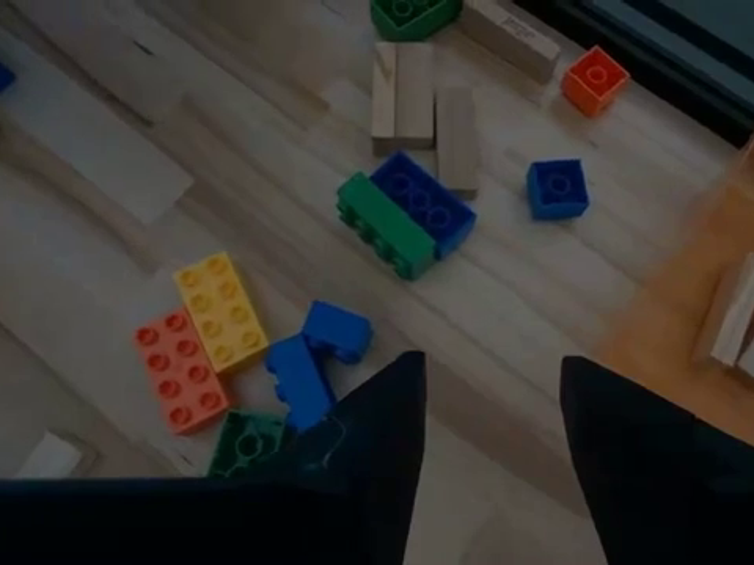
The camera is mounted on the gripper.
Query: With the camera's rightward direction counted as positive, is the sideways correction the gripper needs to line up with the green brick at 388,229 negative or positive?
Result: negative
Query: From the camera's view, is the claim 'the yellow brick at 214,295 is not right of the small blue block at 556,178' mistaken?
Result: no
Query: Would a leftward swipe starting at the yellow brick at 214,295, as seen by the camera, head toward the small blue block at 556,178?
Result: no
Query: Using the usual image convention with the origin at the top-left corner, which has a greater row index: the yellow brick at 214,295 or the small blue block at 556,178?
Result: the yellow brick
